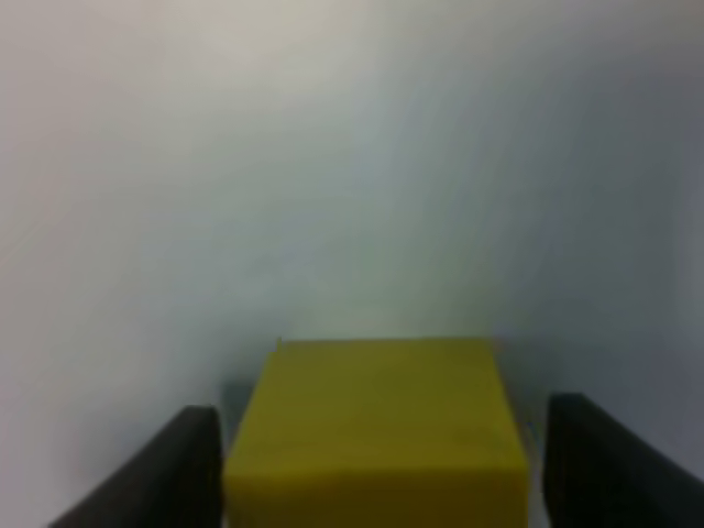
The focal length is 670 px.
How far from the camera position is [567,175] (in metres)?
0.109

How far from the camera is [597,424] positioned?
0.102 meters

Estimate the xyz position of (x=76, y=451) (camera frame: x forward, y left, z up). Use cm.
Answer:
(13.1, 5.4, -3.6)

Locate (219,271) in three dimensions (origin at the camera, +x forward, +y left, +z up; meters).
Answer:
(0.118, 0.024, -0.001)

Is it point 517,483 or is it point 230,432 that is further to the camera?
point 230,432

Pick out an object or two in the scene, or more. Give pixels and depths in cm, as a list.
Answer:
- yellow cube (375, 425): 10.1 cm

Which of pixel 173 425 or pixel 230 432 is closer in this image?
pixel 173 425

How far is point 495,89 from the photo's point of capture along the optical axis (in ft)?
0.346

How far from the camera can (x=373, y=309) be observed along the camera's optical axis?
4.69 inches

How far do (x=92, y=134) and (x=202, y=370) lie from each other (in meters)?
0.046

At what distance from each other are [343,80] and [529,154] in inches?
1.27

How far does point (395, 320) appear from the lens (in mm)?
120

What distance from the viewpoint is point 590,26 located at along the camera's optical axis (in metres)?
0.101

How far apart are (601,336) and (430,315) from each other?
30 millimetres

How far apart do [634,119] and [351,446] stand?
0.066 metres

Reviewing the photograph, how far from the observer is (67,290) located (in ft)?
0.396

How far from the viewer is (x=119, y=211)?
11.6 cm
